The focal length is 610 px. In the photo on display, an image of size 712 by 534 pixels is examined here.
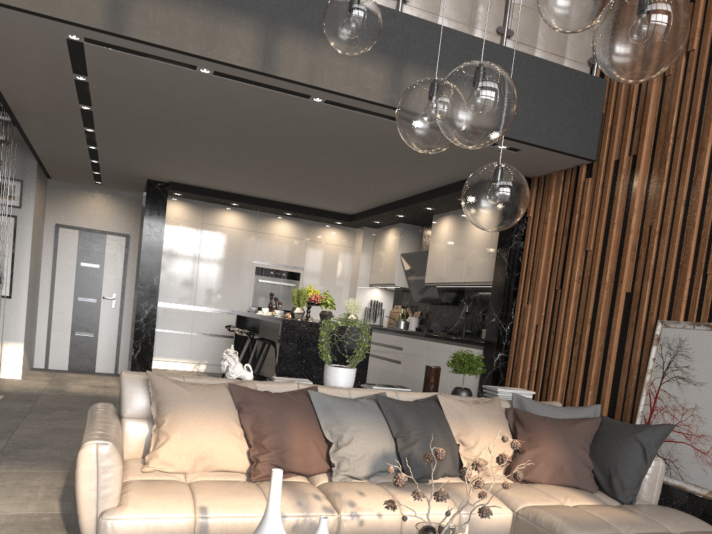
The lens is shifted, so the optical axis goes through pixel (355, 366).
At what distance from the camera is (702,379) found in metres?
3.63

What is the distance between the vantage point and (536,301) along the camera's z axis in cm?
517

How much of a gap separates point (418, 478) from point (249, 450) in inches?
36.9

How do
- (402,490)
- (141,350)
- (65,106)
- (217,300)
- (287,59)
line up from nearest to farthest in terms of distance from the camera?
1. (402,490)
2. (287,59)
3. (65,106)
4. (141,350)
5. (217,300)

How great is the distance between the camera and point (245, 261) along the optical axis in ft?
27.8

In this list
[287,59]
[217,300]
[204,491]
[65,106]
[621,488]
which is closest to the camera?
[204,491]

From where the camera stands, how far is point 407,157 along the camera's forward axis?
5205 millimetres

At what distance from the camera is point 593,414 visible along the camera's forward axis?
13.1ft

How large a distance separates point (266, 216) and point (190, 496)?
6.44 m

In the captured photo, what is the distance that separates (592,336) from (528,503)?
188cm

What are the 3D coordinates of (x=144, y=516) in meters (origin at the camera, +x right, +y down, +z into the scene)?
(-0.86, 0.61, 2.49)

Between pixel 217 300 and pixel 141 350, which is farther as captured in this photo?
pixel 217 300

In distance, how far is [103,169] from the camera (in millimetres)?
7296

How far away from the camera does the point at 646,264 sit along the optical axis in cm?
413

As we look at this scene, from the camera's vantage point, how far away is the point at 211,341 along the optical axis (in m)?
8.43

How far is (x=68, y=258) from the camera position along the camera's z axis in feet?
28.2

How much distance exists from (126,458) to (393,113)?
281cm

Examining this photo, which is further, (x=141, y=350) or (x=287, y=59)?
(x=141, y=350)

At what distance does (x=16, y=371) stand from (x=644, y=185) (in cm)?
712

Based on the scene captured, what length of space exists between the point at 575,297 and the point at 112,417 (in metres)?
3.50

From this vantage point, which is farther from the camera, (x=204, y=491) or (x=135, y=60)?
(x=135, y=60)

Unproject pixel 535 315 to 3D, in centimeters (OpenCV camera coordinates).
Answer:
(153, -43, 518)

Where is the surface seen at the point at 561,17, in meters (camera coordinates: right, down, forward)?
(0.63, -1.06, 1.86)
